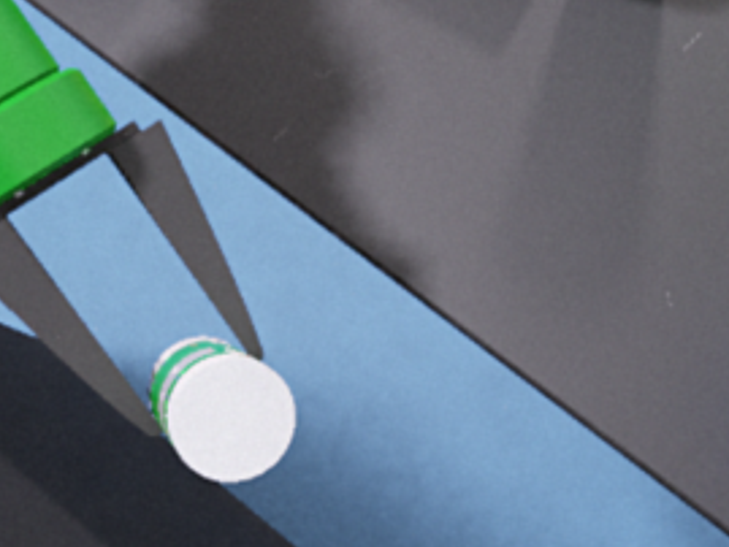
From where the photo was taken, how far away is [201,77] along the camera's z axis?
0.811m

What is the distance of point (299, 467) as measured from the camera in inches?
60.71

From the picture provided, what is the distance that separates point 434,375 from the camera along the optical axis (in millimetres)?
1542

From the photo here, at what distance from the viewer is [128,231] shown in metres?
1.641

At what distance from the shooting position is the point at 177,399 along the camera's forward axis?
0.532m
